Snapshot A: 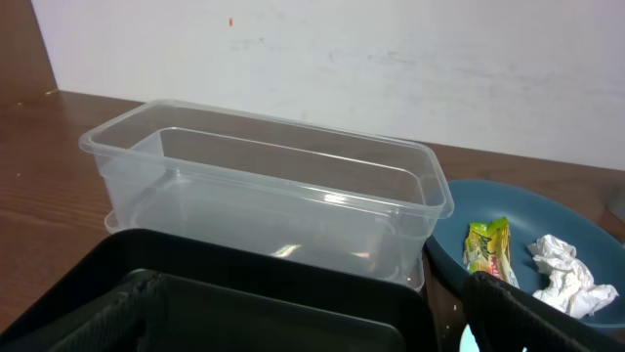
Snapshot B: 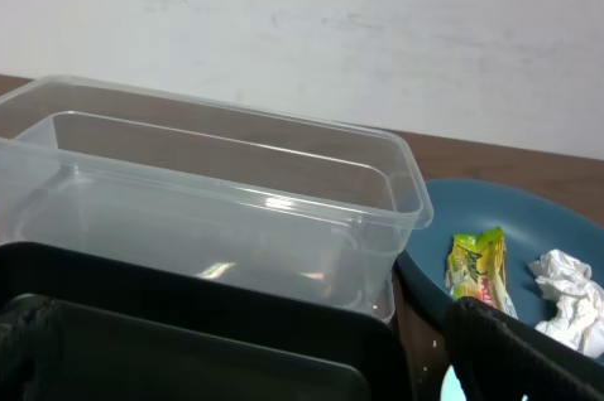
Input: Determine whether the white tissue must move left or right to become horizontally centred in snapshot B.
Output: left
